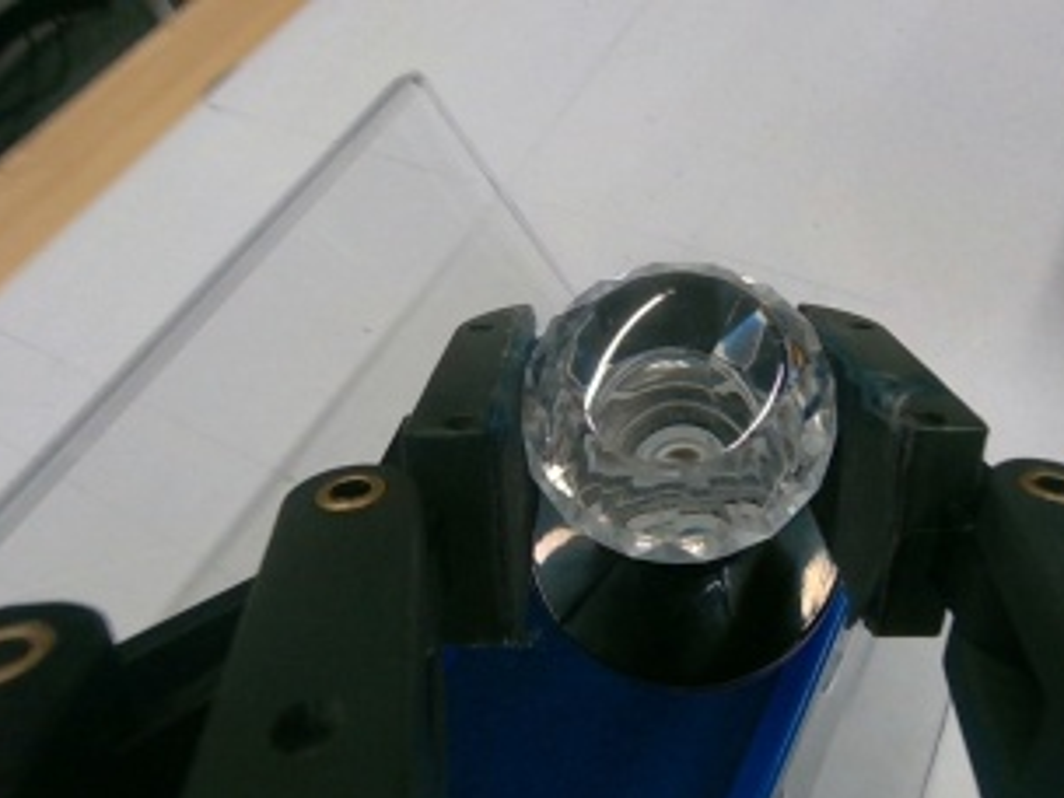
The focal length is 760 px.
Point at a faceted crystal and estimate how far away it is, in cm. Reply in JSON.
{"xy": [691, 484], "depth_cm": 8.8}
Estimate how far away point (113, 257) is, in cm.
27.3
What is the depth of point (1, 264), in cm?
30.2
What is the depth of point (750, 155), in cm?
25.8
